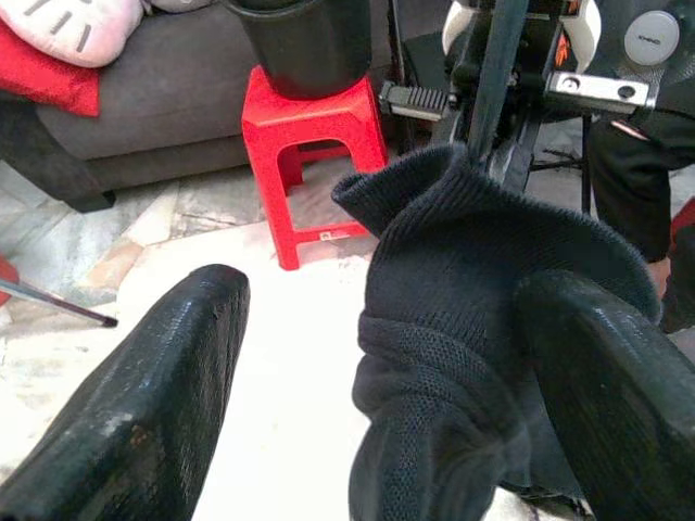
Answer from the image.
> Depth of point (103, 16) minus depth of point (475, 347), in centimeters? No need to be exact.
95cm.
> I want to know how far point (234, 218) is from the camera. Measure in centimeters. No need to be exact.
126cm.
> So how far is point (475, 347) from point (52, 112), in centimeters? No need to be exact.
130cm.
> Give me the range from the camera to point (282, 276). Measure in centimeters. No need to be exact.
112cm.
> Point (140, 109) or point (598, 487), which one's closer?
Point (598, 487).
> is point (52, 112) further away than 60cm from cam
Yes.
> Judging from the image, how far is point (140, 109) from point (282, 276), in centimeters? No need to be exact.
56cm.
